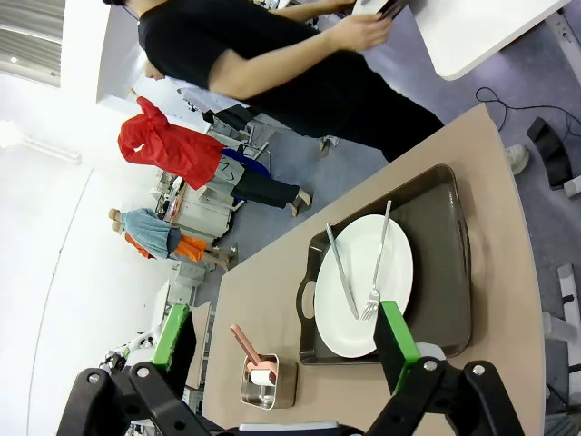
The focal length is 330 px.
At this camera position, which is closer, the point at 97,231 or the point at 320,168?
the point at 320,168

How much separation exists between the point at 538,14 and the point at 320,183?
91.73 inches

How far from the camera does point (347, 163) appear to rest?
95.36 inches

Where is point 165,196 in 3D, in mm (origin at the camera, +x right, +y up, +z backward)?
(-1962, 422, -4878)

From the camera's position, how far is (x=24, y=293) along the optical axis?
11.567 ft

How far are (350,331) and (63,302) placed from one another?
485.4 centimetres

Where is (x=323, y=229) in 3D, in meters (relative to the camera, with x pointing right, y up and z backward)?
(0.076, -0.013, -0.782)

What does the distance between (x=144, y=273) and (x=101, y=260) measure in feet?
2.434

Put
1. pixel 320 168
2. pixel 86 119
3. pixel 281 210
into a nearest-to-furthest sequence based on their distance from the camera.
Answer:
pixel 320 168
pixel 281 210
pixel 86 119

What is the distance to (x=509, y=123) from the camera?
1.251 meters

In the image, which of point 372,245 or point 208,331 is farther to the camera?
point 208,331

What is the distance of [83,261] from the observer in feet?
13.916

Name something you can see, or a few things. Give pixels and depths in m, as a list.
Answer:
- plate [363, 284]: 0.569 m

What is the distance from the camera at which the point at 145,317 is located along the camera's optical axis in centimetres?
463.6

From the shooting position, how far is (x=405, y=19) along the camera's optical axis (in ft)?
7.338

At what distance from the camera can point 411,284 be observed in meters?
0.457

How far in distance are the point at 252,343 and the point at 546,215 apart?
3.822 ft

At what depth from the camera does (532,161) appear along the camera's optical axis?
1111 mm
